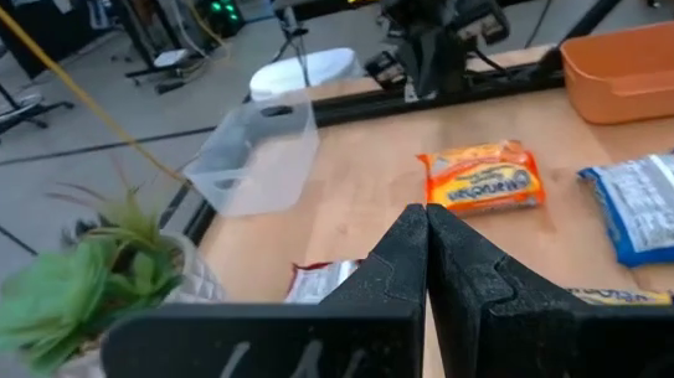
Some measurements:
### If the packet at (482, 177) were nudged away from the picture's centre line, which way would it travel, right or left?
Right

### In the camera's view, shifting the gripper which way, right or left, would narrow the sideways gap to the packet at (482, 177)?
Right

